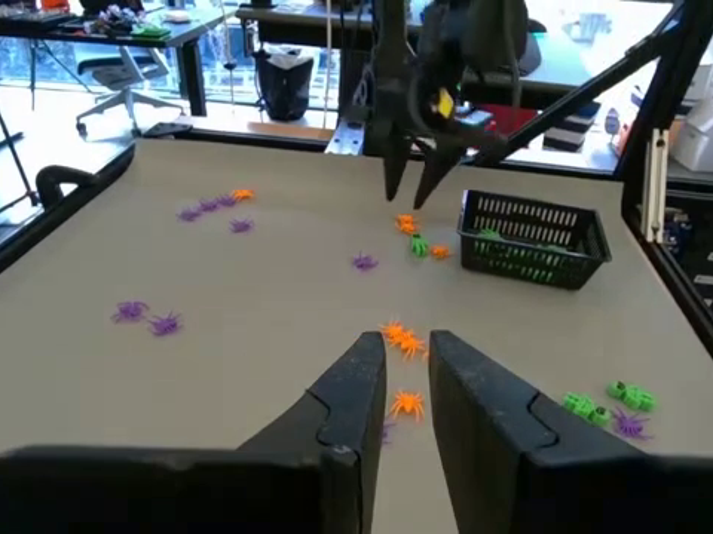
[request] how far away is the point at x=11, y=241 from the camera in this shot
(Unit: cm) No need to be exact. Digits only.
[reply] 52
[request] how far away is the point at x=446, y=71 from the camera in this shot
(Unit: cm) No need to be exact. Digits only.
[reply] 47
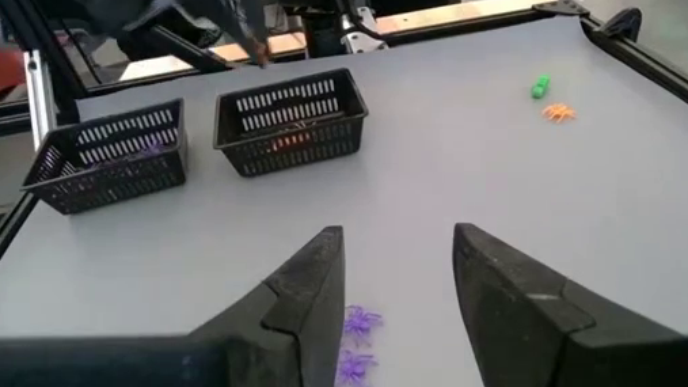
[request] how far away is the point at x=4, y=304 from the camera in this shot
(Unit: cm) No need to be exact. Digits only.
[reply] 38
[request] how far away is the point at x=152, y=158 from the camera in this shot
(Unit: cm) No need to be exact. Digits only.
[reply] 44
